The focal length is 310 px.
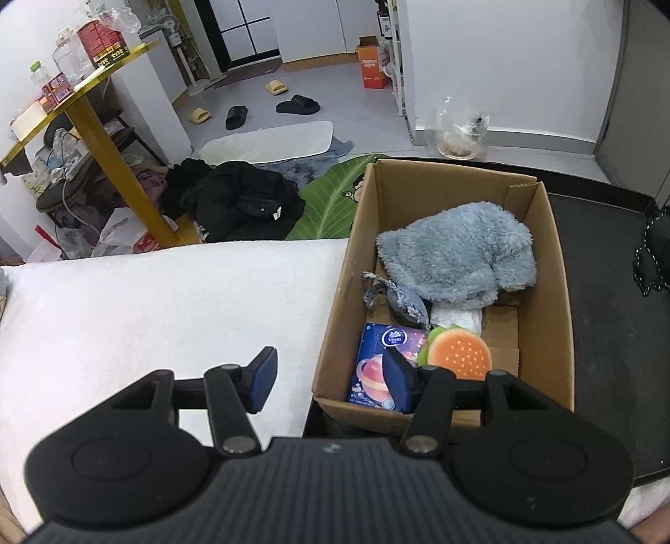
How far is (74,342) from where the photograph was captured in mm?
340

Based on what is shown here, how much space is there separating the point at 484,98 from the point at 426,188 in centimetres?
104.0

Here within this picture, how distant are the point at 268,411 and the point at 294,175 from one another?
1.052 meters

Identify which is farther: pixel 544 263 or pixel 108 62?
pixel 108 62

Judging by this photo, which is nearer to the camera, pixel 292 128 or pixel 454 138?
pixel 454 138

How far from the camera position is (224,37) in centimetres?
206.0

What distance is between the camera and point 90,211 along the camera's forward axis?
92.0 centimetres

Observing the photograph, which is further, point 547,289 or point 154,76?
point 154,76

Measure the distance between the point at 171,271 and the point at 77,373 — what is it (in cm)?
21.1

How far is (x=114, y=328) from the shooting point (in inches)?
13.38

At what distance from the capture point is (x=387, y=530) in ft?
0.120

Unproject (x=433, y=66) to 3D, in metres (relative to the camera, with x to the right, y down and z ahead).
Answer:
(0.365, -0.750, 0.865)

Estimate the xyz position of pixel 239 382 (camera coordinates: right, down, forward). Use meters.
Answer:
(-0.031, 0.035, 0.099)

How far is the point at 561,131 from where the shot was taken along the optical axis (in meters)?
0.956

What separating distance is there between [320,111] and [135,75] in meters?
0.951

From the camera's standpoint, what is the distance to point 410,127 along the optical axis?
1202 mm

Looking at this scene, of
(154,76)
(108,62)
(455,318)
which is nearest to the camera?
(455,318)

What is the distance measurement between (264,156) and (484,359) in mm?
1302

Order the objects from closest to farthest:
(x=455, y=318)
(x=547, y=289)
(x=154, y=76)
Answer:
(x=547, y=289), (x=455, y=318), (x=154, y=76)

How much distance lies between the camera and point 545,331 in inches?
7.19

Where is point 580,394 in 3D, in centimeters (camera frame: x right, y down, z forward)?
(22.3, 10.3, 19.5)

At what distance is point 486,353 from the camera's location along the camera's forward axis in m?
0.201

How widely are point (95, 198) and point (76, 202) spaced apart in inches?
4.38
